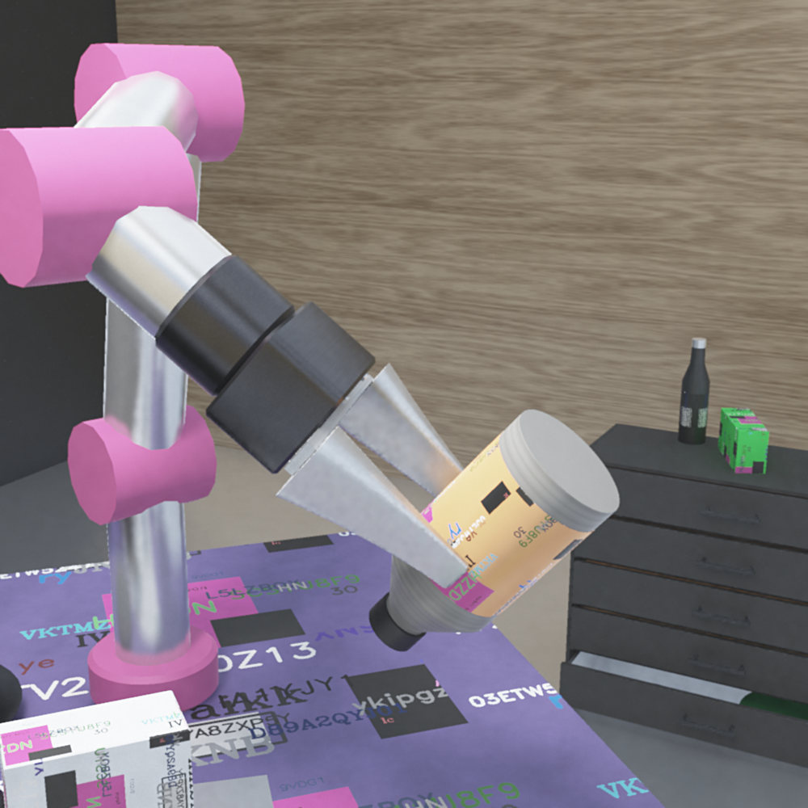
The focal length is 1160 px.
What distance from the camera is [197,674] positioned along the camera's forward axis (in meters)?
0.87

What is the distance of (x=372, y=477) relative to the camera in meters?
0.54

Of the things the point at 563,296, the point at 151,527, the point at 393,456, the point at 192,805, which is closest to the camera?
the point at 192,805

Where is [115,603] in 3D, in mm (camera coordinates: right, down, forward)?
(-215, 149, 864)

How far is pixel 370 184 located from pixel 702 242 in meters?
1.10

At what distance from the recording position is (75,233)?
53.8 cm

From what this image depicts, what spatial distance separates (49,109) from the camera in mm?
3862

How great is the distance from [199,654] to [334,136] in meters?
3.10

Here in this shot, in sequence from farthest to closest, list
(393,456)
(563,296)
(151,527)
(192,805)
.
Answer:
(563,296) > (151,527) > (393,456) > (192,805)

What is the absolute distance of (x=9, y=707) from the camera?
84.7 centimetres

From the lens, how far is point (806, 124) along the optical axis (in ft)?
10.23

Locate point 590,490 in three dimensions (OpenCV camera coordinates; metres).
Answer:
(0.089, 0.041, 0.552)

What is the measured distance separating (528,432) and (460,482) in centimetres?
4.4

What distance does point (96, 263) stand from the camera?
556mm

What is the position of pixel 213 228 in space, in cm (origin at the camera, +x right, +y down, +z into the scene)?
(-67.5, -62.4, 410.6)

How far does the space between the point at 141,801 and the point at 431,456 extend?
0.22m

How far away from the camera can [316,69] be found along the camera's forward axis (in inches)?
148.28

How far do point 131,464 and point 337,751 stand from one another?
0.25 m

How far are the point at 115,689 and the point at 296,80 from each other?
10.573ft

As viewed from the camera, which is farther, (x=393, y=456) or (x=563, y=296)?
(x=563, y=296)

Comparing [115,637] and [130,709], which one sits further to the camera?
[115,637]

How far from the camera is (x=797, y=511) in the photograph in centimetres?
224.8
